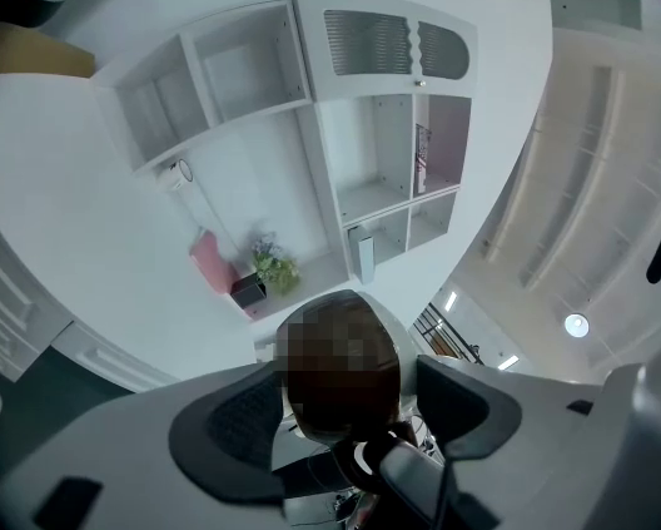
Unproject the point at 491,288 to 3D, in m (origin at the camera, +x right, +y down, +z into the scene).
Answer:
(5.044, 0.731, 4.741)

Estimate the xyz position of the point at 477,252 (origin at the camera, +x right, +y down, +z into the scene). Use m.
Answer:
(4.762, -0.440, 5.121)

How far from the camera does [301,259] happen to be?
1041 mm

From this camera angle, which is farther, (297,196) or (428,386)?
(297,196)

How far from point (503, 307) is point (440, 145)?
20.594ft

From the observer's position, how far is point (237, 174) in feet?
2.195

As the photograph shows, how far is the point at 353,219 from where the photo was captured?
2.289ft

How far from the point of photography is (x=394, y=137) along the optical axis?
64.1 cm

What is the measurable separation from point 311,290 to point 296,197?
434mm

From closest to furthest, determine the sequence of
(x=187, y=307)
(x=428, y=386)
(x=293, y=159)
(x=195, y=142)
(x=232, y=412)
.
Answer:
(x=232, y=412)
(x=428, y=386)
(x=195, y=142)
(x=187, y=307)
(x=293, y=159)

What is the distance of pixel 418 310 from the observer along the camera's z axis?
2343mm

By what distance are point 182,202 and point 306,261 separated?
0.651 metres

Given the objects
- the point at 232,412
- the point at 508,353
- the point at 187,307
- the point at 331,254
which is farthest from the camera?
the point at 508,353

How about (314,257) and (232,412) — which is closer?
(232,412)

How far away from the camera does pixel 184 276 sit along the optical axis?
0.498m

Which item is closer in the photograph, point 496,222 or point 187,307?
point 187,307

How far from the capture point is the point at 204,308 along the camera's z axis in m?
0.541

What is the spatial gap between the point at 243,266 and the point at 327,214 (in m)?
0.485

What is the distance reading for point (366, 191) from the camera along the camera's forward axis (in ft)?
2.798

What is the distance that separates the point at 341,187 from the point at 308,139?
303 mm

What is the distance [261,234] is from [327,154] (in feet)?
1.639

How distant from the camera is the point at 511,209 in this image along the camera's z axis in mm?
3685

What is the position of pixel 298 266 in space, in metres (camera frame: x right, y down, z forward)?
(-0.175, 0.006, 1.034)
